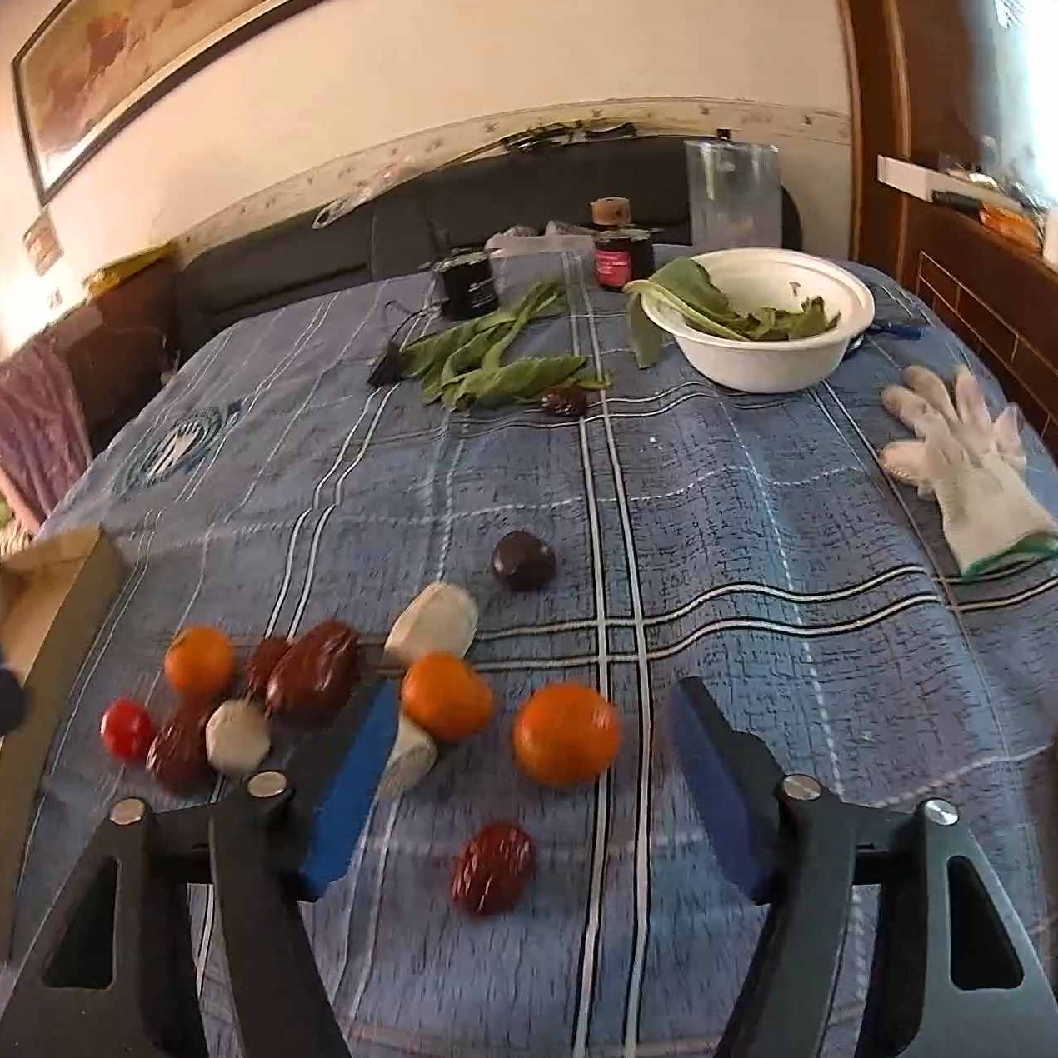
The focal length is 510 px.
How wide is the dark round fruit where the fingers would close on it?
=> around 0.028 meters
Can you tell me whether the lone red date or the white bowl is closer to the camera?
=> the lone red date
So how far away from us is the dark round fruit in this picture?
=> around 0.209 meters
The white work glove or the larger mandarin: which one is farther away from the camera?
=> the white work glove
Please work out how wide the larger mandarin is.
=> around 0.034 meters
What is the depth value of the white chunk?
=> around 0.183 meters
